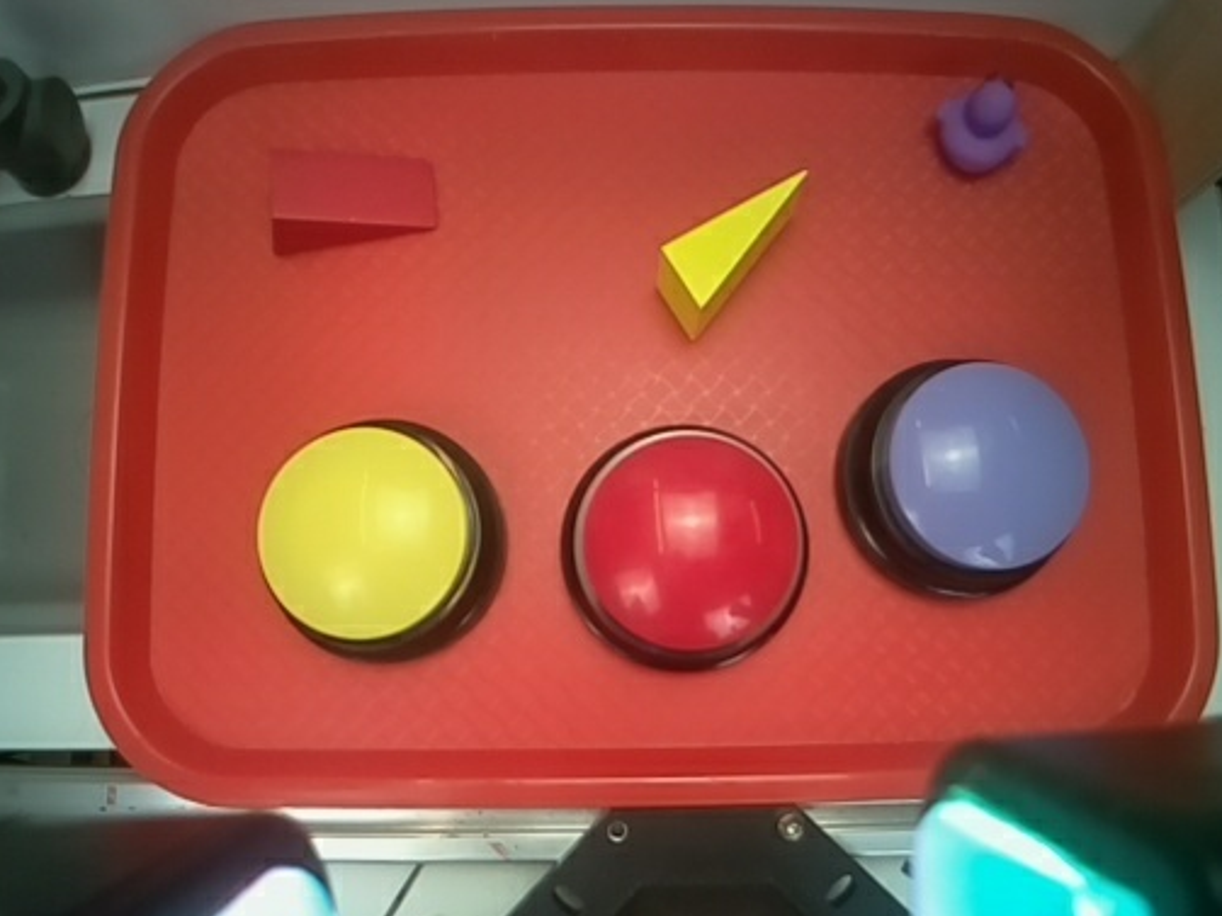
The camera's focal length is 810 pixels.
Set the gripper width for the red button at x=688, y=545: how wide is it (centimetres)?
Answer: It measures about 7.9 cm.
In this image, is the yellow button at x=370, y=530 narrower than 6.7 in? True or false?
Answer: true
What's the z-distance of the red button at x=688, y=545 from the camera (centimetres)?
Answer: It's about 26.1 cm away.
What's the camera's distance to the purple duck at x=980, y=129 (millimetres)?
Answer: Approximately 290 mm.
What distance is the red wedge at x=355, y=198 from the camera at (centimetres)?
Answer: 29.7 cm, roughly.
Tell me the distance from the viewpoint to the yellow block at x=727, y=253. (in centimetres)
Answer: The depth is 27.1 cm.
